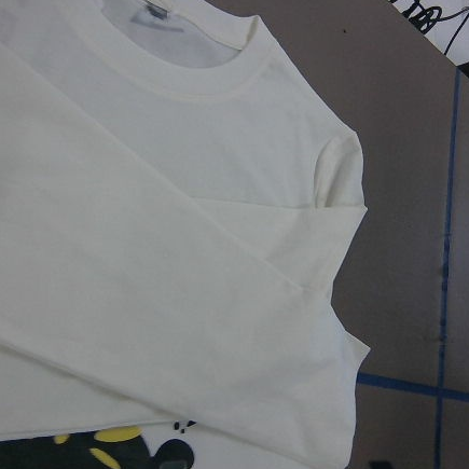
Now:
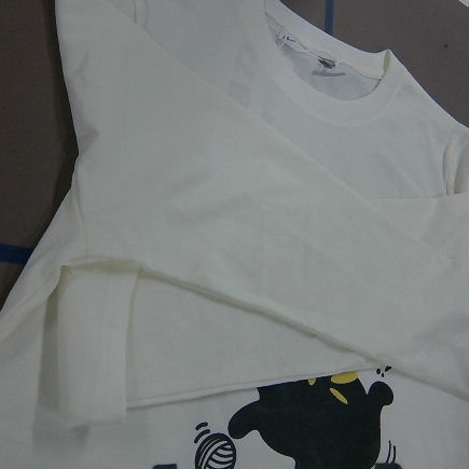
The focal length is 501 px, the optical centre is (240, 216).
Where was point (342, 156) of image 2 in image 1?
[165, 139]
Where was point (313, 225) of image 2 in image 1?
[97, 224]
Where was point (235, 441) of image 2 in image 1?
out of view
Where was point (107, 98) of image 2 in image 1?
out of view
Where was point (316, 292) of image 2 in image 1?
[82, 315]
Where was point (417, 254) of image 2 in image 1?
[258, 277]
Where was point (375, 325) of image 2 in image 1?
[174, 364]
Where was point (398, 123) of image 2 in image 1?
[260, 111]
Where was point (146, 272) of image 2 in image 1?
out of view
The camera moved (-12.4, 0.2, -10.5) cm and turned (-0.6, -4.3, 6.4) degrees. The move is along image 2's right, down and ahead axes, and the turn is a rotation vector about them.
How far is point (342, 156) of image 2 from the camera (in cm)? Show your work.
Match in image 1: (165, 139)
Lens distortion: small
Without the rotation = (165, 139) rotated by (0.6, 4.3, -6.4) degrees = (195, 141)
Shift in x = 195 - 342 = -147 px
Pixels from centre = 195 - 240 = -45 px
Depth = (focal length * move right - pixels from centre * move ahead) / shift = (501 * (-12.4) - (-45) * (-10.5)) / (-147) = (-6212.4 - 472.5) / (-147) = -6684.9 / (-147) = 45.5 cm
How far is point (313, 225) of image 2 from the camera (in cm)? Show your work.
Match in image 1: (97, 224)
Lens distortion: small
Without the rotation = (97, 224) rotated by (0.6, 4.3, -6.4) degrees = (138, 232)
Shift in x = 138 - 313 = -175 px
Pixels from centre = 138 - 240 = -102 px
Depth = (focal length * move right - pixels from centre * move ahead) / shift = (501 * (-12.4) - (-102) * (-10.5)) / (-175) = (-6212.4 - 1071) / (-175) = -7283.4 / (-175) = 41.6 cm
